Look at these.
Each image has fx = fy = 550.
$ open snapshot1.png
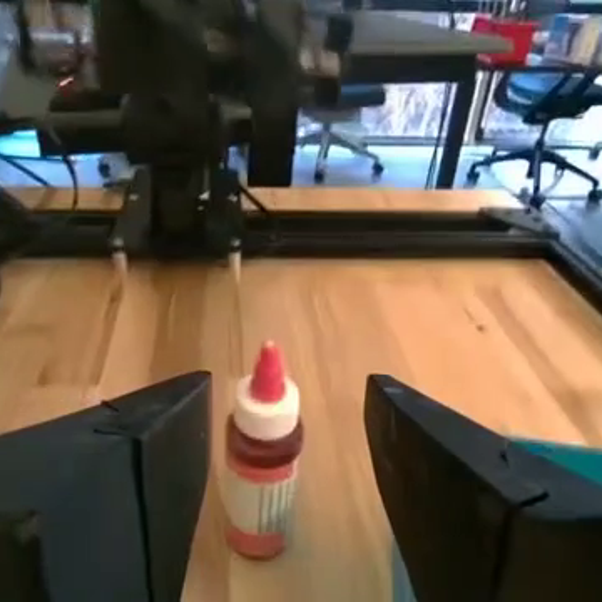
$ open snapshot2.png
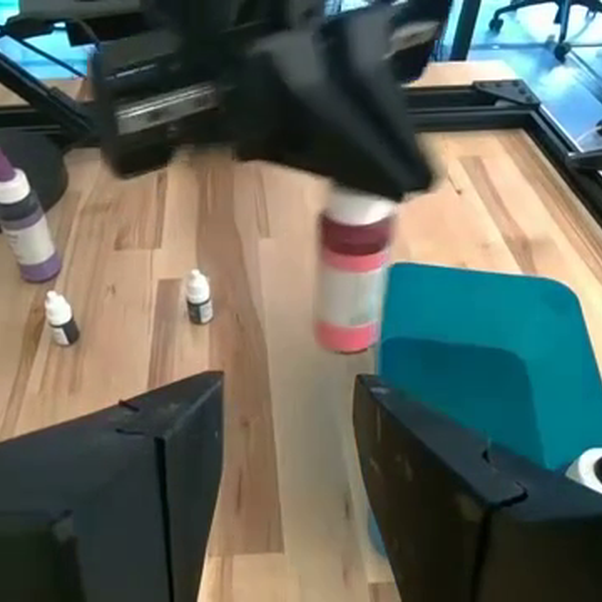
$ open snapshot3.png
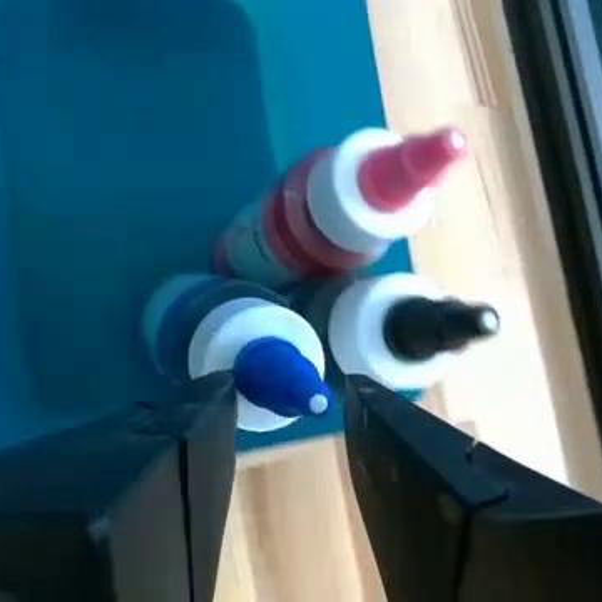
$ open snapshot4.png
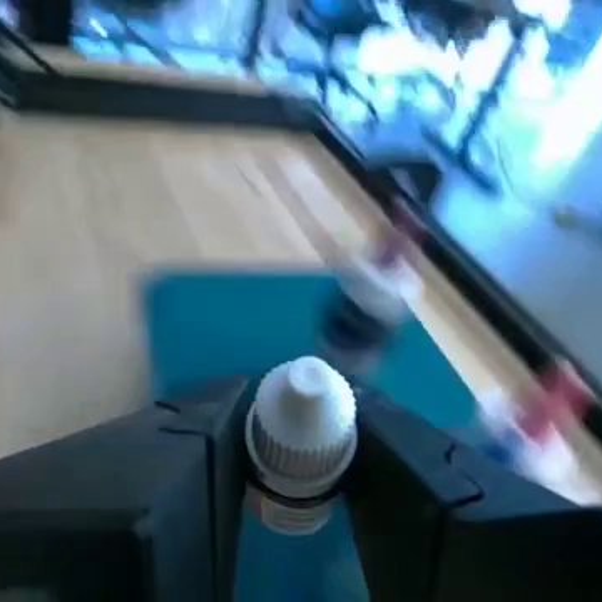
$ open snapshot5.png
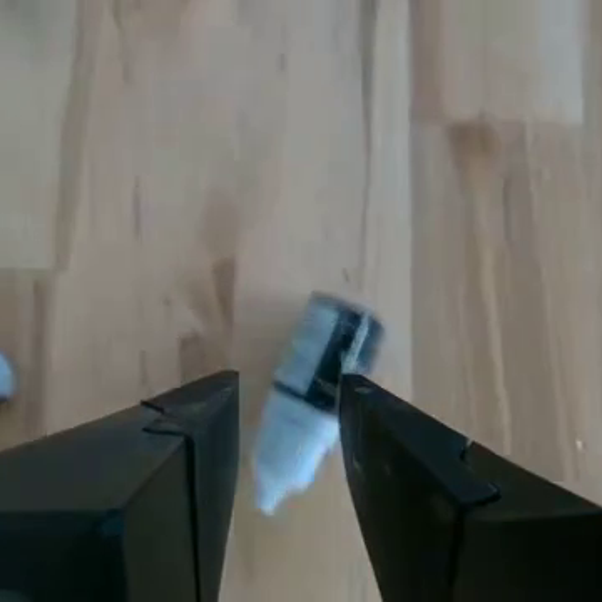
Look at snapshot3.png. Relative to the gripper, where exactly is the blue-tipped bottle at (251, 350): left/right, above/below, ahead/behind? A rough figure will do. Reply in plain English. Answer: 0.01m left, 0.01m up and 0.00m back in the hand's frame.
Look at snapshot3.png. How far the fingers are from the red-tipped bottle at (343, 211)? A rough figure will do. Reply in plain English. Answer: That's about 0.04m.
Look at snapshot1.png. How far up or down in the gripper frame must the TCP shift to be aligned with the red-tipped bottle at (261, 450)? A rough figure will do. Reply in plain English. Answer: Just 0.08m down.
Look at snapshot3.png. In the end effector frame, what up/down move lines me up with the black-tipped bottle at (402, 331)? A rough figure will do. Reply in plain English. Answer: Roughly 0.01m up.
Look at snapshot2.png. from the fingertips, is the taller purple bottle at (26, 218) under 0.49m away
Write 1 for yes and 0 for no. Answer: 1
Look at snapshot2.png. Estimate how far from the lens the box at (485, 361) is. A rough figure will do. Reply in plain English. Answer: I'd say 0.39m.
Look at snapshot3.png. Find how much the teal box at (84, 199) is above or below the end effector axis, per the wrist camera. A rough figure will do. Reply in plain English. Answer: That's 0.02m up, gripper frame.
